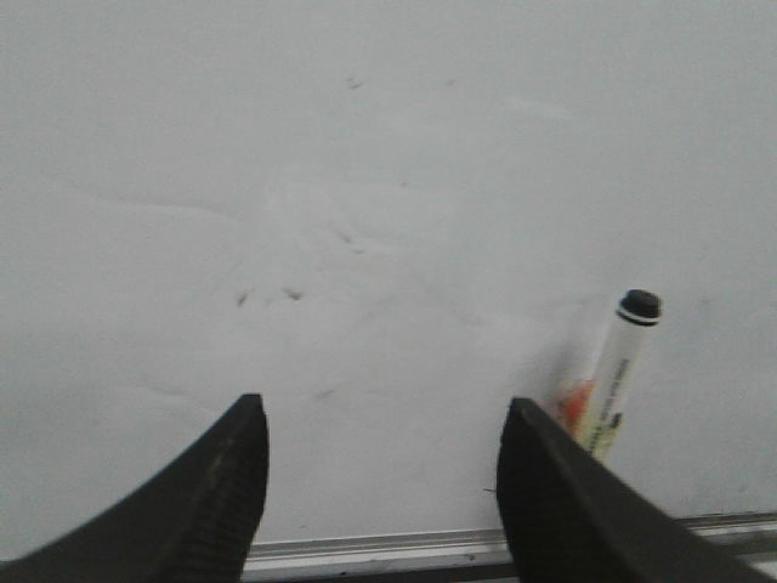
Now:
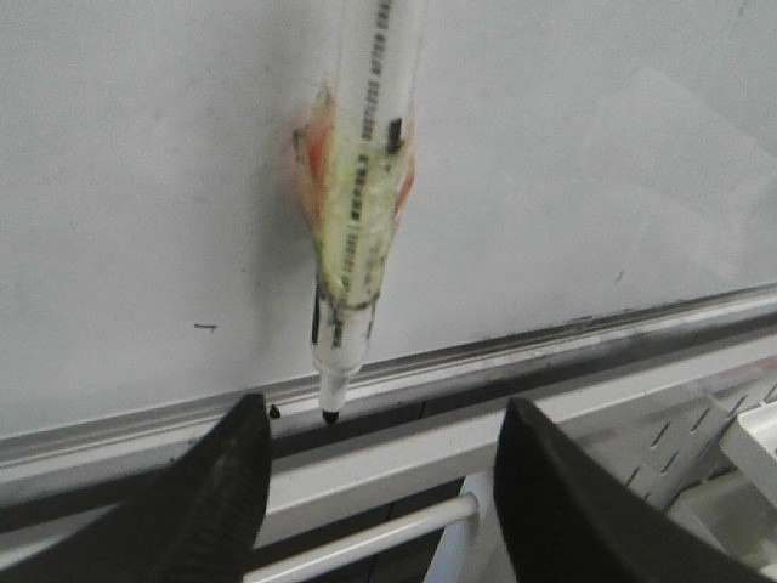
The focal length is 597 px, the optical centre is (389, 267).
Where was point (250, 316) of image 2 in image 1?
hidden
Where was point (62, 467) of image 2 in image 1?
[403, 556]
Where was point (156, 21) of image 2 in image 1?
[513, 359]
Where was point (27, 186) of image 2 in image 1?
[443, 420]
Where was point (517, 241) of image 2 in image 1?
[672, 459]
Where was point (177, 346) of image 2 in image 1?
[473, 498]
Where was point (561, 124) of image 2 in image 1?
[704, 396]
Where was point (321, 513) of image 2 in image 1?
out of view
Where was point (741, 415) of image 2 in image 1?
out of view
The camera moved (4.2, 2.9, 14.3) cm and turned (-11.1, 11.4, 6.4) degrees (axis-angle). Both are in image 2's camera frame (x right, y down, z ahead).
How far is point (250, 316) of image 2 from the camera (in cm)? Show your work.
In image 1: hidden, so can't triangulate
Estimated depth ≈ 15.3 cm
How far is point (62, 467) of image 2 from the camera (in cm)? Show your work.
In image 1: (403, 556)
Lens distortion: small
Without the rotation = (403, 556) rotated by (11.1, -11.4, -6.4) degrees = (310, 429)
Shift in x = 310 − 62 = 248 px
Pixels from centre = 310 − 389 = -79 px
Depth = (focal length × move right − pixels from centre × move ahead) ÷ shift = (597 × 4.2 − (-79) × 14.3) ÷ 248 = (2507.4 − (-1129.7)) ÷ 248 = 3637.1 ÷ 248 = 14.7 cm
